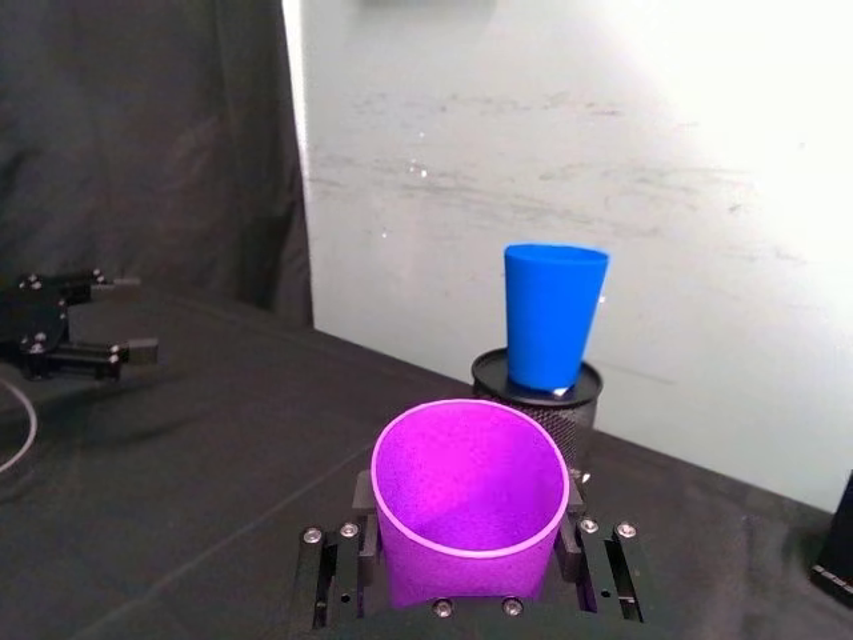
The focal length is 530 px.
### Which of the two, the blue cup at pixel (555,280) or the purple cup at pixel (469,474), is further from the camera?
the blue cup

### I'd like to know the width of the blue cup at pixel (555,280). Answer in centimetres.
5.0 cm

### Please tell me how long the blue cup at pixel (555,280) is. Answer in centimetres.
9.5 cm

